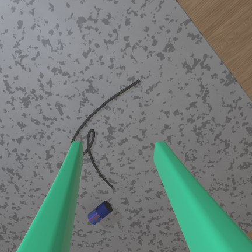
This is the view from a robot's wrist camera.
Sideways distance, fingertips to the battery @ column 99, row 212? Maybe 1.2 centimetres to the left.
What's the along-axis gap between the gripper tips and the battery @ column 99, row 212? 26.5 centimetres from the fingertips.
